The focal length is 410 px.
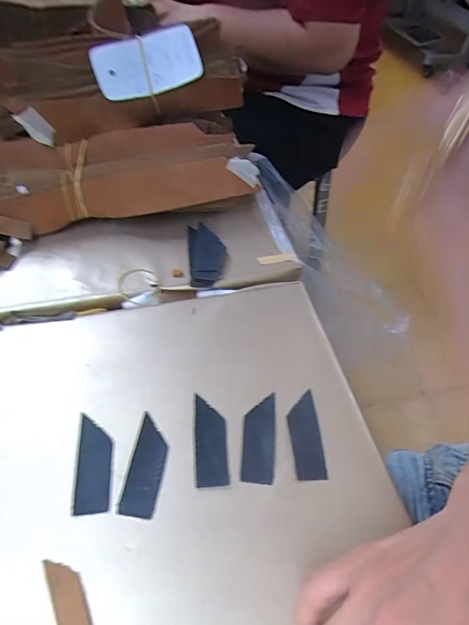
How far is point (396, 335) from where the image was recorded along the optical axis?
0.461 metres

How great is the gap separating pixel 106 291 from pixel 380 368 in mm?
307

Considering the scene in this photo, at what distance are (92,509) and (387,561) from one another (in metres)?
0.172

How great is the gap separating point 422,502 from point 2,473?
33.1cm

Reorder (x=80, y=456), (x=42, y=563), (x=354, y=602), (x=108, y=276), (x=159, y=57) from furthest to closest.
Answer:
1. (x=159, y=57)
2. (x=108, y=276)
3. (x=80, y=456)
4. (x=42, y=563)
5. (x=354, y=602)

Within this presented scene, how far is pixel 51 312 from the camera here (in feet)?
1.129

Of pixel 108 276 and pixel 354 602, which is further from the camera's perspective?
pixel 108 276

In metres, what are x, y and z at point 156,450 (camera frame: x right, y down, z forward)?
(-0.053, 0.094, 0.276)

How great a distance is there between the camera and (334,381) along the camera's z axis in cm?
31.8

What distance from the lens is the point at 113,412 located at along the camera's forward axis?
28.9 cm

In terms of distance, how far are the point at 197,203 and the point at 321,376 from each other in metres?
0.205

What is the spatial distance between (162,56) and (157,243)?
19.4 cm

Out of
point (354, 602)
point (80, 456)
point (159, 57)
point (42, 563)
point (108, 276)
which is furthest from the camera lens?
point (159, 57)

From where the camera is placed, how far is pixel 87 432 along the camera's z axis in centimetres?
28.0

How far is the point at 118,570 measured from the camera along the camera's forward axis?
0.233 meters

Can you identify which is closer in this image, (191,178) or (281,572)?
(281,572)

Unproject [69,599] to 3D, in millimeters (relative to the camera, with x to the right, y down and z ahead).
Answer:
(-90, 157, 222)

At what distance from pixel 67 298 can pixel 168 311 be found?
87mm

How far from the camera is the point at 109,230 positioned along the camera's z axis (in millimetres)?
400

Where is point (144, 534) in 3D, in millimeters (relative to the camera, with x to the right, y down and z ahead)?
(-54, 134, 245)

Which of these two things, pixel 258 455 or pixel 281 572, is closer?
pixel 281 572

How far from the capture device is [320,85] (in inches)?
29.80

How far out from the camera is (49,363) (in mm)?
311
